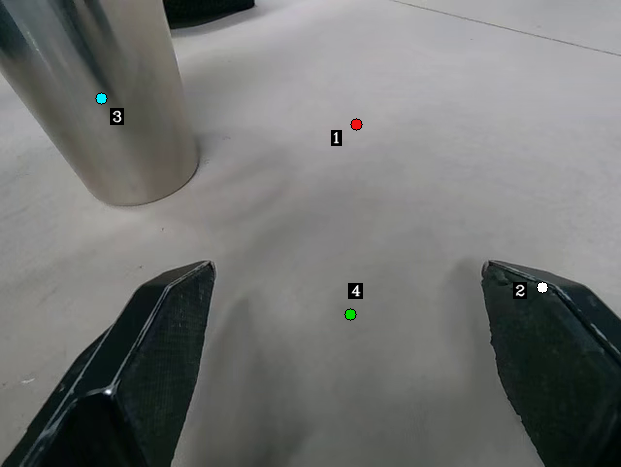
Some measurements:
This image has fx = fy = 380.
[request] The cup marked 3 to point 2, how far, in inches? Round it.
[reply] A straight line from the cup marked 3 to point 2 would be 5 in long.
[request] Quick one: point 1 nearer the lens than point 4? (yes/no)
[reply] no
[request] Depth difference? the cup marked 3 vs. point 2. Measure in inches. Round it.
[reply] Seen from the camera, the cup marked 3 lies further off than point 2 by about 2 in.
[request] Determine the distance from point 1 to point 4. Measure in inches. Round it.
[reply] The direct distance between point 1 and point 4 works out to 4 in.
